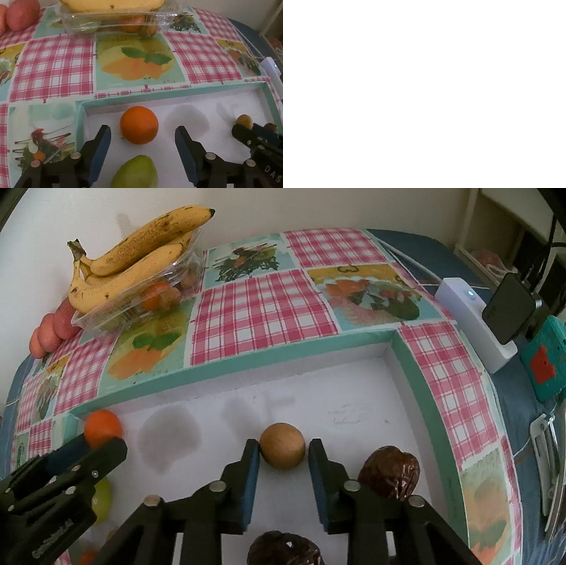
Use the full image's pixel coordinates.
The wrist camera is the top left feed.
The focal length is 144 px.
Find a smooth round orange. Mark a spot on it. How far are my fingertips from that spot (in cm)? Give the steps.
Where the fingertips would meet: pixel (140, 127), depth: about 13.1 cm
Smooth round orange: pixel (139, 125), depth: about 11.9 cm
Forward = object depth - fingertip depth = 11.9 - 13.1 = -1.2 cm
Right of the fingertips: about -0.1 cm
Down from the fingertips: about -0.5 cm
Straight-line distance = sqrt(forward^2 + right^2 + down^2) = sqrt((-1.2)^2 + (-0.1)^2 + (-0.5)^2) = 1.3 cm
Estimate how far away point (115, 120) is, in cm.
14.5
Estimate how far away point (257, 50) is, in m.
0.294
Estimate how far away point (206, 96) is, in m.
0.170
